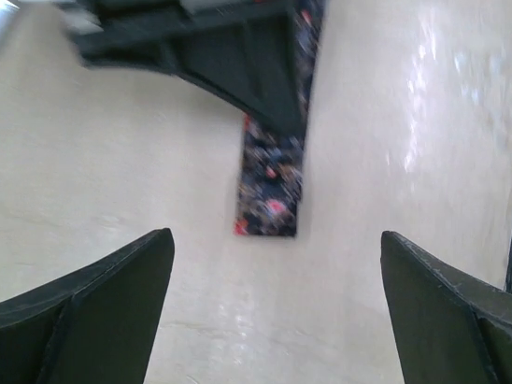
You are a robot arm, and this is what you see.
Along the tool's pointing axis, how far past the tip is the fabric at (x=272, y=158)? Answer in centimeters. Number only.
9.3
